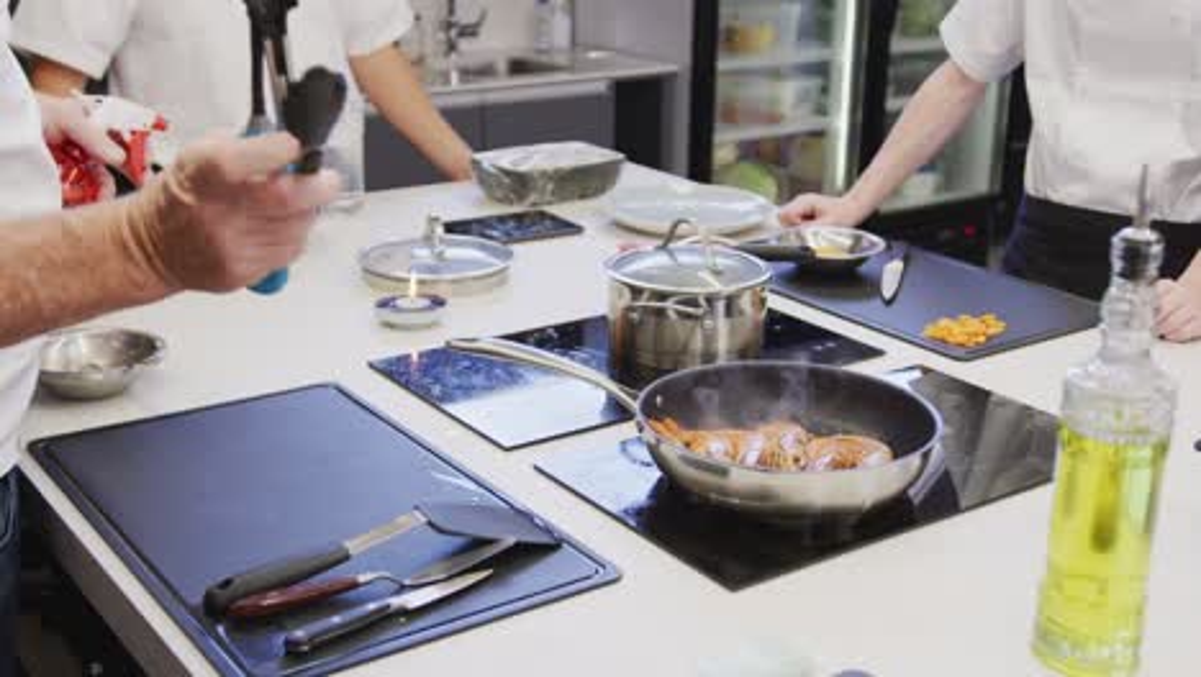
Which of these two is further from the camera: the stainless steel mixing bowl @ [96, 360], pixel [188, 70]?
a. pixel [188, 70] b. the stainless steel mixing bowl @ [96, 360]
a.
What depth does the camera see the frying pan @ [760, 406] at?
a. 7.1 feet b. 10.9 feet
a.
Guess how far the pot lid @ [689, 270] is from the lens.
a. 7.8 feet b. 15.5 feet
a.
